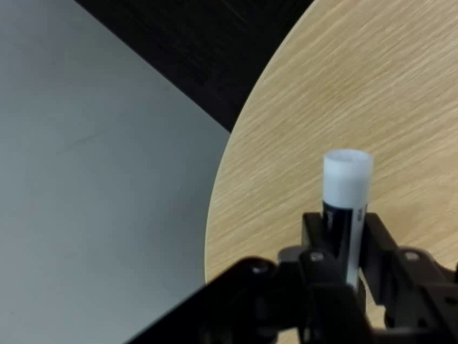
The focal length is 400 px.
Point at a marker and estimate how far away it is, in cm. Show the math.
Position in the image: (347, 161)
Edge pixels: (322, 214), (364, 219)
Span in pixels = √((364 - 322)² + (219 - 214)²) = 42 px
Physical span ≈ 1.6 cm
Distance from the camera = focal length × physical span / span in pixels = 400 × 1.6 / 42 = 15.2 cm
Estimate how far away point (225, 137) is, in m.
0.985
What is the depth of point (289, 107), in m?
0.293
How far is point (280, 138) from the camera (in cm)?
30.7
